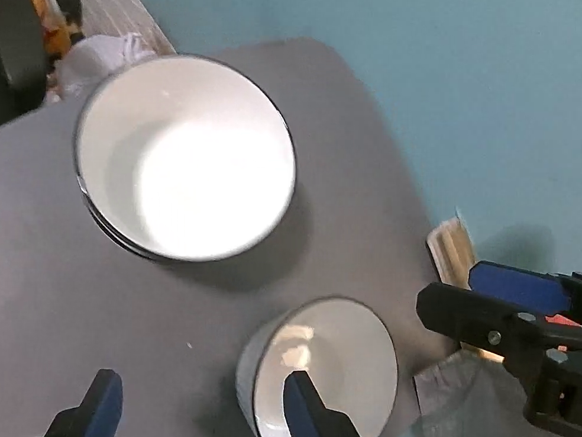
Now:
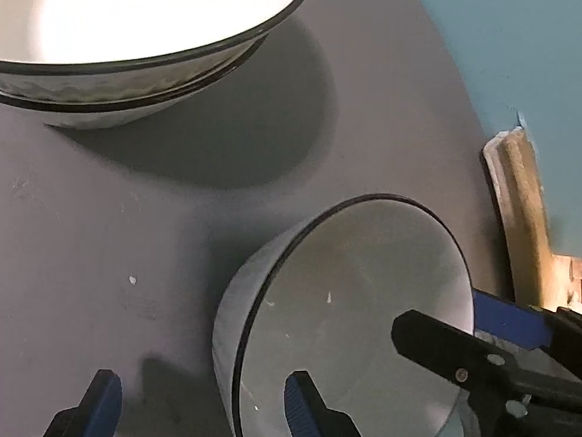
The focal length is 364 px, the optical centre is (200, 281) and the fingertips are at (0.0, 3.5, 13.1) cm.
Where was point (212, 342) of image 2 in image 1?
[235, 380]
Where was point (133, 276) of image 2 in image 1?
[189, 343]
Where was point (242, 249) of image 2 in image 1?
[254, 324]
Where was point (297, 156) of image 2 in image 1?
[288, 267]
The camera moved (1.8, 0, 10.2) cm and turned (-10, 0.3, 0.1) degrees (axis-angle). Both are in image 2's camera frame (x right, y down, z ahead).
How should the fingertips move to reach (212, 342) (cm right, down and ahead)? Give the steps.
In image 1: (235, 380)
Lens distortion: too large to triangulate
Depth: about 13.7 cm
Right of the camera = (x - centre x) * depth / focal length = (212 - 200) * 13.7 / 364 = 0.5 cm
Down from the camera = (y - centre y) * depth / focal length = (342 - 281) * 13.7 / 364 = 2.3 cm
From the fingertips = (right, down, depth) - fingertips = (0.5, 2.3, 13.7) - (0.0, 3.5, 13.1) = (0.5, -1.2, 0.6) cm
Would closing now pinch that exact spot? maybe
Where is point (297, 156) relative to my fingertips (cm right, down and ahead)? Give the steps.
In image 1: (288, 267)
Lens distortion: too large to triangulate
Depth: about 14.5 cm
Right of the camera: about 4.1 cm
Down from the camera: about -5.3 cm
From the fingertips = (right, down, depth) - fingertips = (4.1, -5.3, 14.5) - (0.0, 3.5, 13.1) = (4.1, -8.8, 1.4) cm
Would closing now pinch that exact spot? no
